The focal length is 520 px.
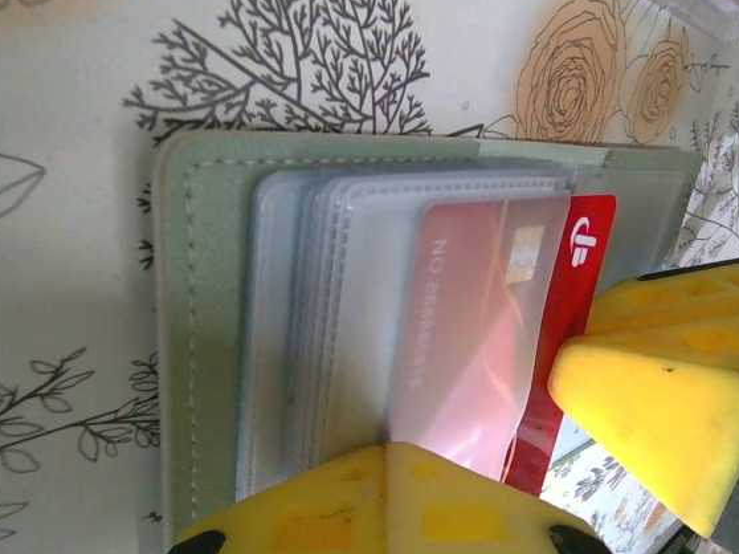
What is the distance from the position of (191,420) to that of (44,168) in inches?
1.53

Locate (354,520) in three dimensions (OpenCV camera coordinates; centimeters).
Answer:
(-0.2, 3.1, 6.6)

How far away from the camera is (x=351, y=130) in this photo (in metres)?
0.079

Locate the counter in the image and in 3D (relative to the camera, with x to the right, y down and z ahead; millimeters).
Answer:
(56,82), at (-32, -20, 53)

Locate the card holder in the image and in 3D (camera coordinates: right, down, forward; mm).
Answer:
(207, 333), at (-22, 8, 70)

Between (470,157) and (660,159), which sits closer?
(470,157)

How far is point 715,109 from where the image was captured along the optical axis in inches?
6.42

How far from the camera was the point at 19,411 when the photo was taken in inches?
2.48

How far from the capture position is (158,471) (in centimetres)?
7.9

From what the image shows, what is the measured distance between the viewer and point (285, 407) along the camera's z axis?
80 mm

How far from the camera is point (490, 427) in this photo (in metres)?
0.111

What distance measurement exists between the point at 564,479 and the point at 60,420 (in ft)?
0.625

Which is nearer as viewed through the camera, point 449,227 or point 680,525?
point 449,227

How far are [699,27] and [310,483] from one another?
0.149m

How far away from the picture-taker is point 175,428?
0.244ft

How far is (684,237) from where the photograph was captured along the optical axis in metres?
0.188

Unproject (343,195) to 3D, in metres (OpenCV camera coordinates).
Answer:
(-0.003, -0.011, 0.067)

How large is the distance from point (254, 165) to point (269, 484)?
0.051 m

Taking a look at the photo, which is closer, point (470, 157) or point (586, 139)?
point (470, 157)
